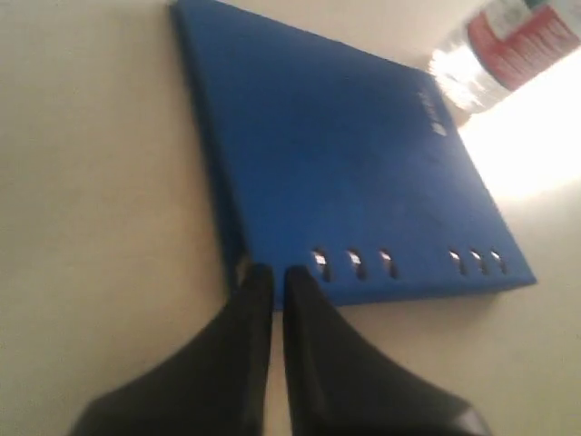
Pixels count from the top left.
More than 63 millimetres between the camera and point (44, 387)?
Yes
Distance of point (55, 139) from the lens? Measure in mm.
171
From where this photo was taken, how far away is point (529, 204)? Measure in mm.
337
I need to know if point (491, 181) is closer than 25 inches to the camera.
Yes
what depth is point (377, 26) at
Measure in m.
0.337
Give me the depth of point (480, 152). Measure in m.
0.328
